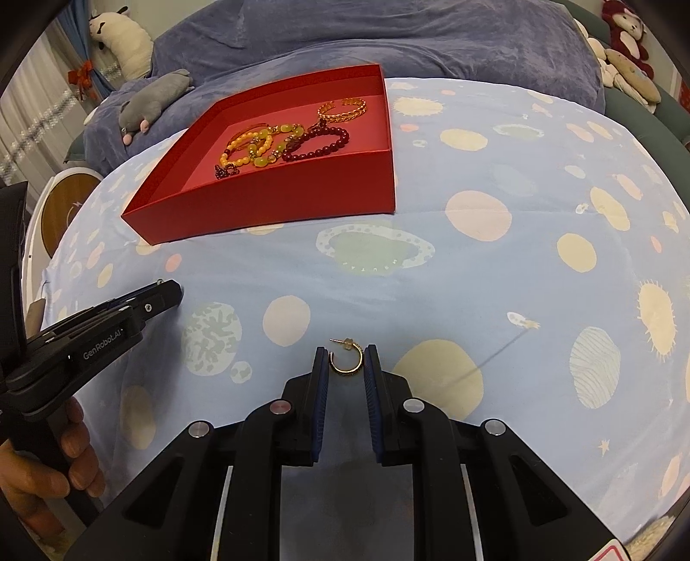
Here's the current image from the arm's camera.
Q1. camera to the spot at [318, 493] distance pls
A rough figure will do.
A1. It's about 4 in away.

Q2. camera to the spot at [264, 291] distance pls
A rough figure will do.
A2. It's about 6 in away.

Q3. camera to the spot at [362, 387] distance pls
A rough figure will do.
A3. It's about 5 in away.

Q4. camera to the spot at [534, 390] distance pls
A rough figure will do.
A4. It's about 4 in away.

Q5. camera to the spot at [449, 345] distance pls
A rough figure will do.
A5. It's about 5 in away.

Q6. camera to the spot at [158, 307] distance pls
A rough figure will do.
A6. It's about 6 in away.

